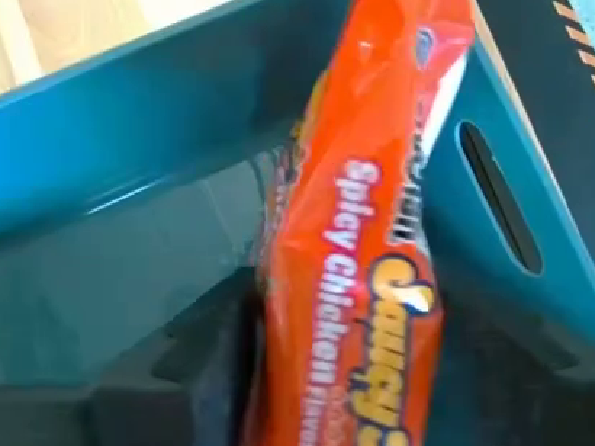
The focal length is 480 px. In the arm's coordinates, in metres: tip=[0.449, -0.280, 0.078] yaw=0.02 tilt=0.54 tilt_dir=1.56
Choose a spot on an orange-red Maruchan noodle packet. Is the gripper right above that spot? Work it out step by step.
Orange-red Maruchan noodle packet: at (367, 202)
Spot straight below the gripper: (335, 295)
Gap right in the picture ≈ 0.002 m
Gap up in the picture ≈ 0.015 m
Picture right, in the arm's axes = (cos(yaw), sin(yaw)) = (cos(0.02), sin(0.02)) = (1.000, 0.020)
Picture up, in the arm's axes = (-sin(yaw), cos(yaw)) = (-0.020, 1.000)
Move = gap right × picture right + gap up × picture up = 0.002 × (1.000, 0.020) + 0.015 × (-0.020, 1.000) = (0.002, 0.015) m
Target = tip + move = (0.449, -0.280) + (0.002, 0.015) = (0.451, -0.265) m
Length of the move = √(0.002² + 0.015²) = 0.015 m
Lined up (within 0.02 m)? 0.015 < 0.02, so yes
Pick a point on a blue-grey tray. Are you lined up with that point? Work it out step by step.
Blue-grey tray: at (44, 202)
Spot straight below the gripper: (335, 295)
Gap right in the picture ≈ -0.094 m
Gap up in the picture ≈ 0.032 m
Picture right, in the arm's axes = (cos(yaw), sin(yaw)) = (cos(0.02), sin(0.02)) = (1.000, 0.020)
Picture up, in the arm's axes = (-sin(yaw), cos(yaw)) = (-0.020, 1.000)
Move = gap right × picture right + gap up × picture up = -0.094 × (1.000, 0.020) + 0.032 × (-0.020, 1.000) = (-0.095, 0.030) m
Target = tip + move = (0.449, -0.280) + (-0.095, 0.030) = (0.354, -0.250) m
Length of the move = √((-0.095)² + 0.030²) = 0.100 m
Lined up (within 0.02 m)? 0.100 ≥ 0.02, so no
